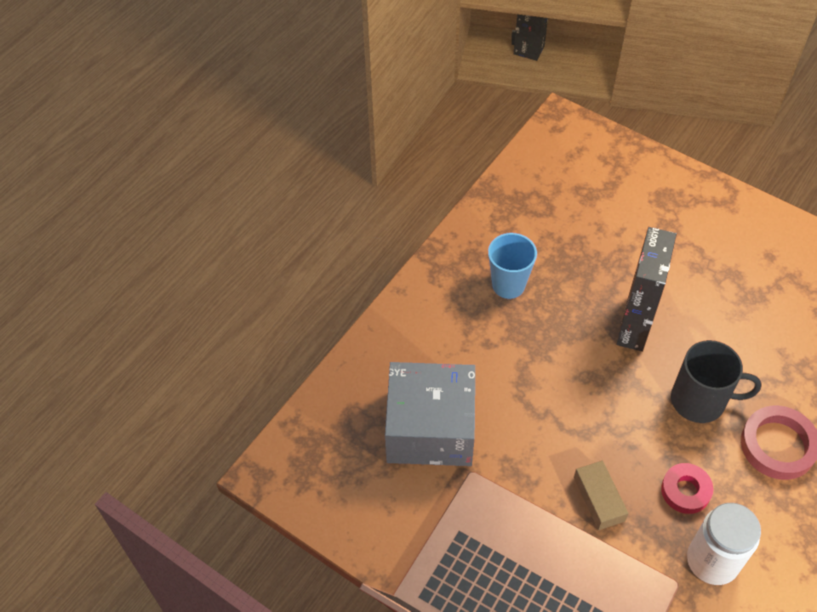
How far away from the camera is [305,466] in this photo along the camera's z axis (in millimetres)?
1560

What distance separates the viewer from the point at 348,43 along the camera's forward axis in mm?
3115

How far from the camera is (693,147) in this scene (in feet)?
9.441

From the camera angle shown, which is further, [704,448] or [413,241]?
[413,241]

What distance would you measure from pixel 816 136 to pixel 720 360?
1.562 meters

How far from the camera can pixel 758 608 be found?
1.437m

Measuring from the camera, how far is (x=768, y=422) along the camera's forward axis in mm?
1589

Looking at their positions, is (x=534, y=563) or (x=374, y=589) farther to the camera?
(x=534, y=563)

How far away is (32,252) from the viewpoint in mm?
2703

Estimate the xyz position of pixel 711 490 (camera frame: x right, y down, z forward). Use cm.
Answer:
(42.9, 26.2, 151.1)

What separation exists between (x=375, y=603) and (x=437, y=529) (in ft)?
2.530

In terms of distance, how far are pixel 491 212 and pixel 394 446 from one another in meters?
0.499

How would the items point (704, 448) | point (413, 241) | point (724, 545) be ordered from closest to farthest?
1. point (724, 545)
2. point (704, 448)
3. point (413, 241)

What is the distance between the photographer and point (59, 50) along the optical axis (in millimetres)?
3111

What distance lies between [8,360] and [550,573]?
158.2 cm

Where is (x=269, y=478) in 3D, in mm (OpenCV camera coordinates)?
(-202, 250, 1550)

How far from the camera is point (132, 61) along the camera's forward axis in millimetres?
3082
